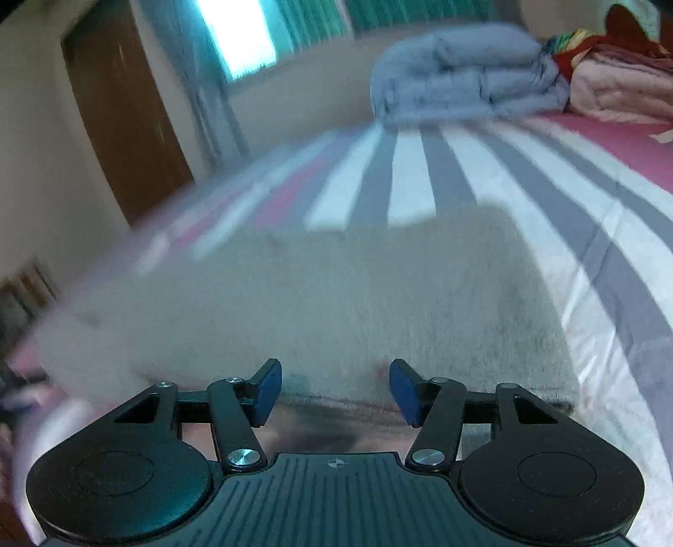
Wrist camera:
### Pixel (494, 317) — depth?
15.9 cm

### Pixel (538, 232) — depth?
20.5 cm

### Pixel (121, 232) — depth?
195.1 cm

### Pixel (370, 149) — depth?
60.4 cm

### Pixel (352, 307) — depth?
18.0 cm

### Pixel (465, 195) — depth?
29.2 cm

